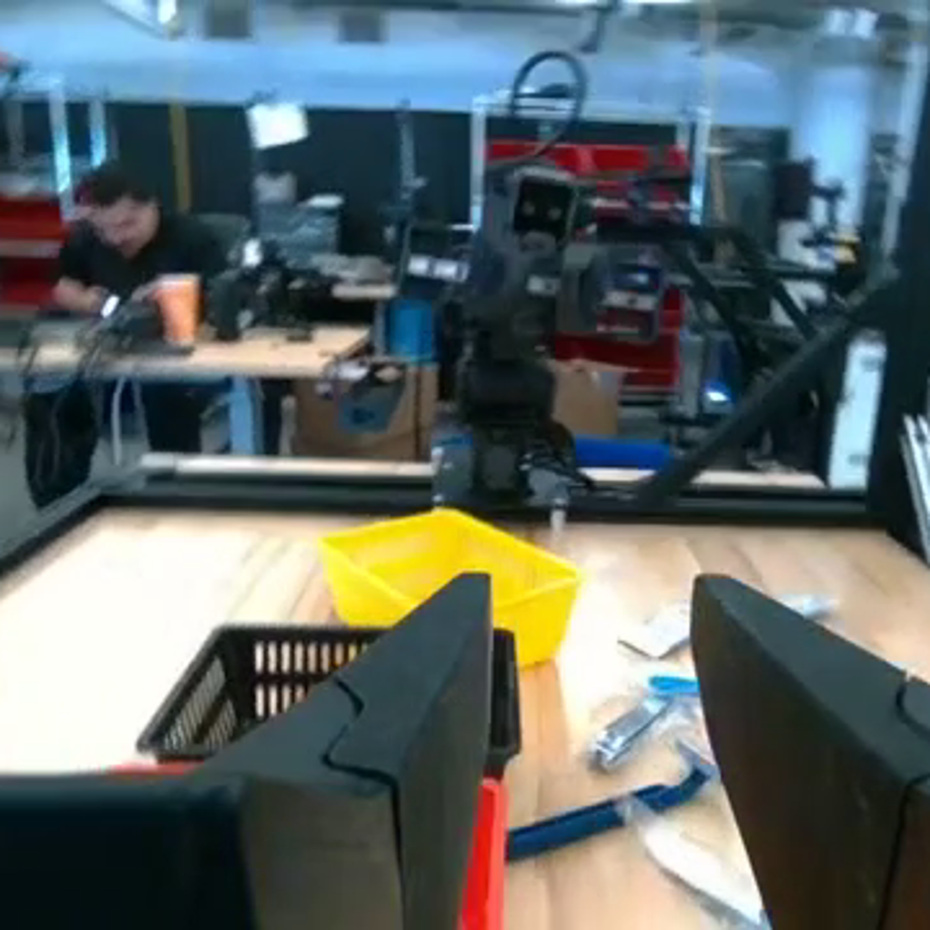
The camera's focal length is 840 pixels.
**Side offset from my fingertips to the blue handle at (541, 838)? Use millimeters. Just the number. Count right as positive.**
-2

**Is it an upward or downward move in the gripper's image to point at the blue handle at (541, 838)?**
down

**How much does the wrist need to advance for the fingertips to be even with the blue handle at (541, 838)? Use millimeters. Just the number.**
183

